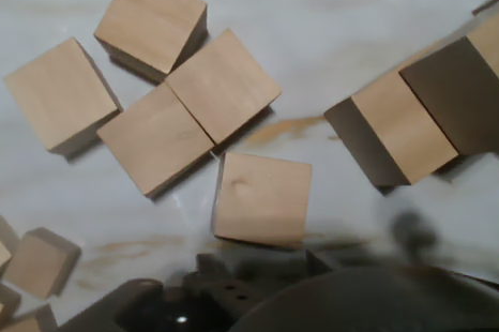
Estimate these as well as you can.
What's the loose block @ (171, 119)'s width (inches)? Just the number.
1.9
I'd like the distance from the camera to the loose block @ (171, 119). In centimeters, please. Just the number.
27.8
